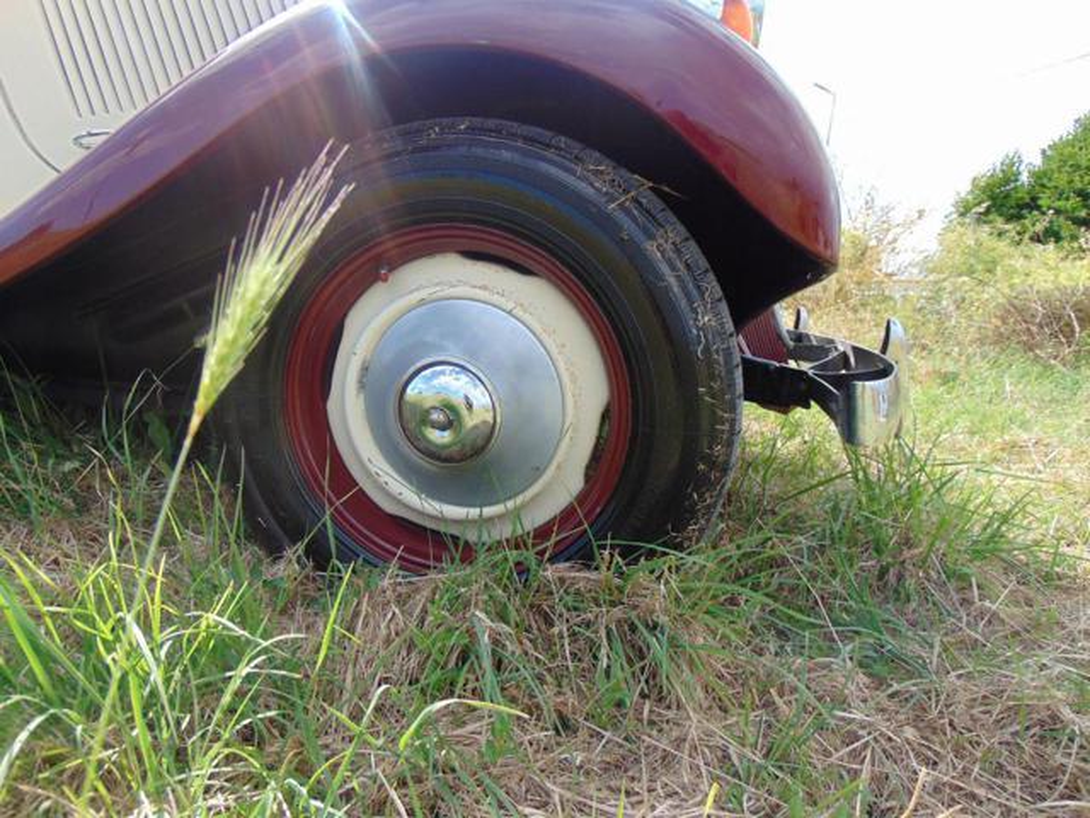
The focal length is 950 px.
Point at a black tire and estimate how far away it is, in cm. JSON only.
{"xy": [593, 253], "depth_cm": 110.7}
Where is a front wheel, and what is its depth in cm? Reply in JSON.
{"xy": [489, 360], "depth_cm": 116.4}
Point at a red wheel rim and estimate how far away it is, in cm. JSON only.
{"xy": [315, 416], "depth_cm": 125.0}
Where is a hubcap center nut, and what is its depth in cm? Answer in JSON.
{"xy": [447, 413], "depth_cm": 115.1}
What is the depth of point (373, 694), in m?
1.005
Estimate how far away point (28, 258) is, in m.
1.112
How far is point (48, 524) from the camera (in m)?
1.336
